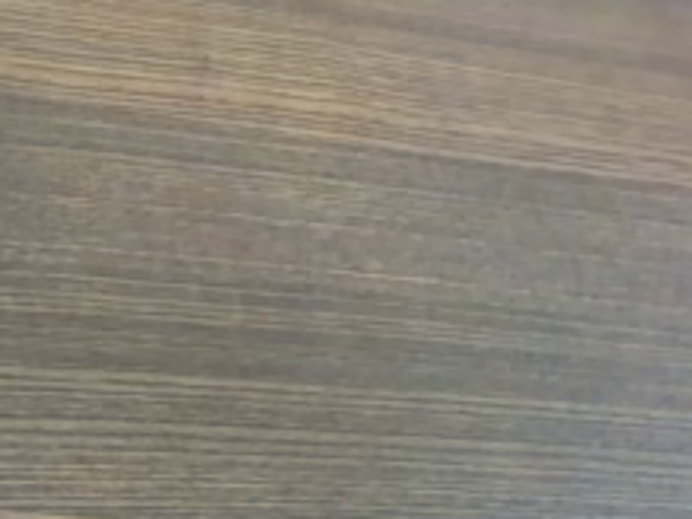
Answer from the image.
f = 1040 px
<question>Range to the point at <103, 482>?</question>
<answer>Roughly 21.0 cm</answer>
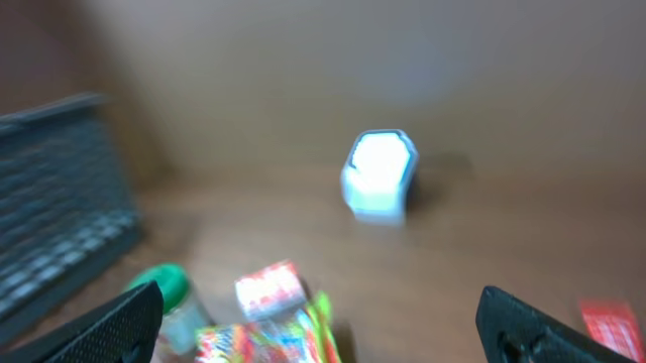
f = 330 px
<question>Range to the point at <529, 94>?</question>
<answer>Roughly 48.2 cm</answer>
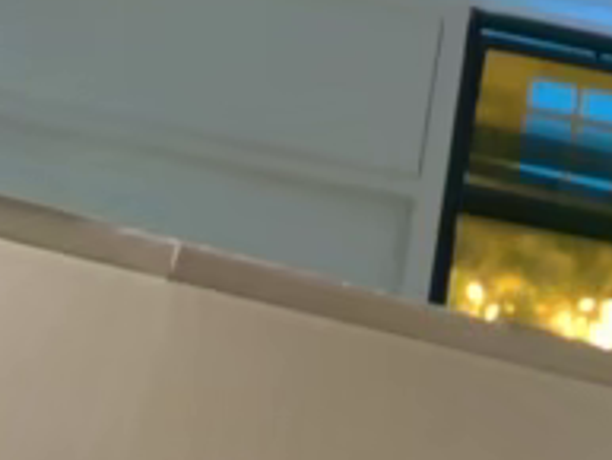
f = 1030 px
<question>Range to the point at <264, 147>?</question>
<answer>Roughly 260.2 cm</answer>
